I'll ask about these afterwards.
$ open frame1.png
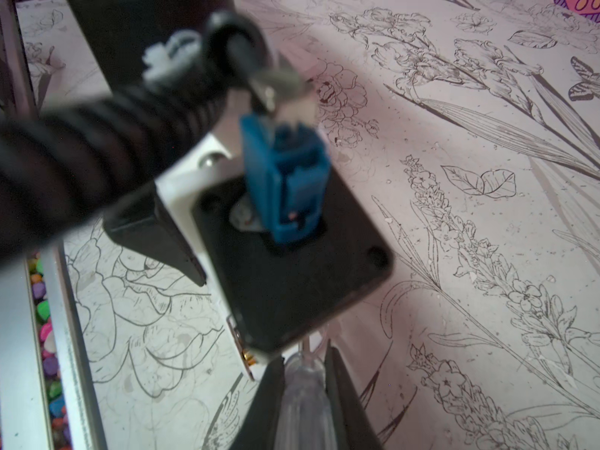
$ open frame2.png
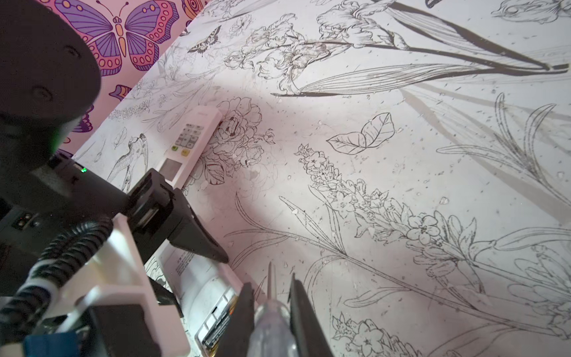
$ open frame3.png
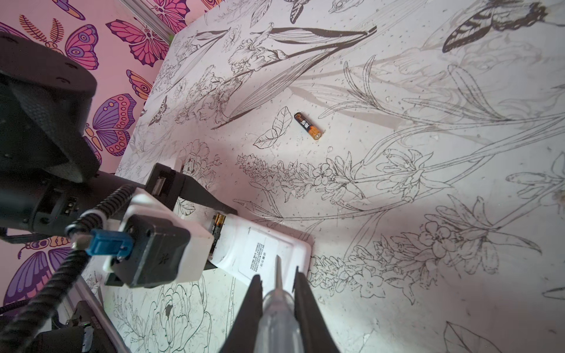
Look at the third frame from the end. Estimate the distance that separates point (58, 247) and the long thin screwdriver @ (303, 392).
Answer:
It's about 0.21 meters.
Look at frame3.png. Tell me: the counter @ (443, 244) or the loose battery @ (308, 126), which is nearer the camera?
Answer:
The counter is closer.
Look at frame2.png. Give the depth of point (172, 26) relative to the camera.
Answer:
About 0.57 meters.
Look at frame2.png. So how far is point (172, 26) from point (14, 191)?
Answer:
About 0.62 meters apart.
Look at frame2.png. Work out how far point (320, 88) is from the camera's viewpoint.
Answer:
Roughly 0.28 meters.
